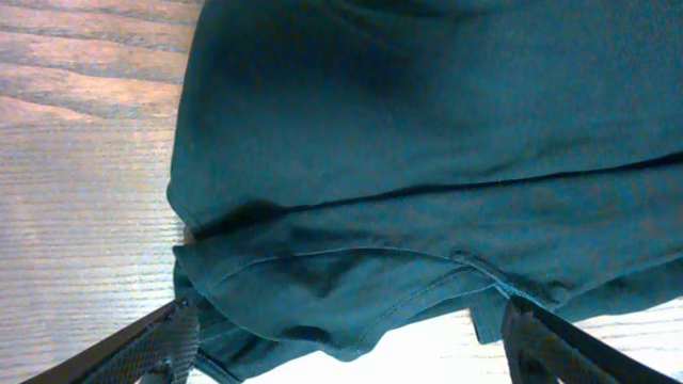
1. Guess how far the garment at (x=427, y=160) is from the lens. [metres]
0.193 m.
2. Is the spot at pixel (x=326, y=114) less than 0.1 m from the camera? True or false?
False.
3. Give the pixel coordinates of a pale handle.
I can't find the pale handle in this picture.
